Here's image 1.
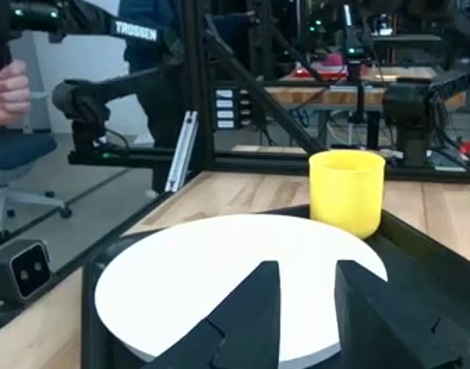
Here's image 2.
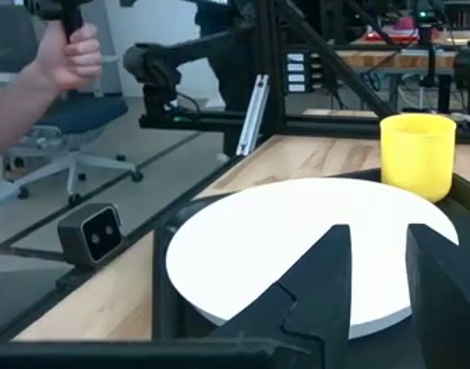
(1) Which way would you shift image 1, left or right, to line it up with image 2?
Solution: right
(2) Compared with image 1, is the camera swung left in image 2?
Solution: yes
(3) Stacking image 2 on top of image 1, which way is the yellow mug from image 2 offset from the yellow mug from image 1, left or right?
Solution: right
